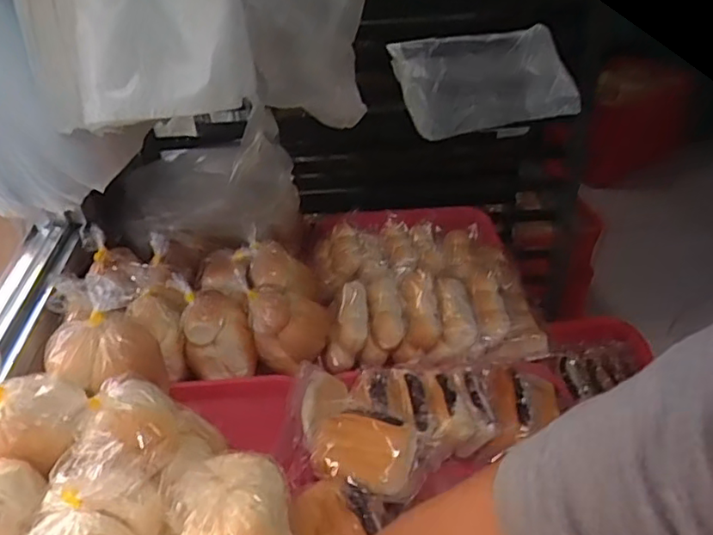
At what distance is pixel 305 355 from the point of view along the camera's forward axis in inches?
30.31

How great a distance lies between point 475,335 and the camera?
2.387ft

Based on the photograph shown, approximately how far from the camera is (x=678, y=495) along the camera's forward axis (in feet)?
0.654

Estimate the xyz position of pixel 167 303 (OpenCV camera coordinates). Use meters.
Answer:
(-0.240, 0.045, 0.770)

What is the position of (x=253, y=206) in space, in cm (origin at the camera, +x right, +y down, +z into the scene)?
(-15.7, -9.3, 92.2)

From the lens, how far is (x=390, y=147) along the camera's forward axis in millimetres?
1243

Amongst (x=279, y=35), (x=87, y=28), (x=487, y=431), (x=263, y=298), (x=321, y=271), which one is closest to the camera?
(x=87, y=28)

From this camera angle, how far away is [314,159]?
1.282m

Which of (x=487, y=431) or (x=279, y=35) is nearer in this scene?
(x=279, y=35)

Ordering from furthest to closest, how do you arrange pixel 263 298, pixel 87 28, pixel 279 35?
pixel 263 298 → pixel 279 35 → pixel 87 28

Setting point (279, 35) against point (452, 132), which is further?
point (452, 132)

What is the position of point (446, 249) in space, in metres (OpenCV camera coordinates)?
(0.133, -0.027, 0.896)

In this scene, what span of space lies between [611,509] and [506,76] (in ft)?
2.574

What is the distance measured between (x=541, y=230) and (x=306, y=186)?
559mm

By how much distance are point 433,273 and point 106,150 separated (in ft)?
1.434

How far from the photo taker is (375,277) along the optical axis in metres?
0.834

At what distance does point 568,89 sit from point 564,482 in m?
0.761

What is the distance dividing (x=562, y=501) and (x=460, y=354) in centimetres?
50.1

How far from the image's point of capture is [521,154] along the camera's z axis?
1243 millimetres

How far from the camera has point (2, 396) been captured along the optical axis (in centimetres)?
55.6

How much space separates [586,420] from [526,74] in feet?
2.406

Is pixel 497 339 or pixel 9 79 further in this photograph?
pixel 497 339

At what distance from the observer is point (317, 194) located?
137.7 cm
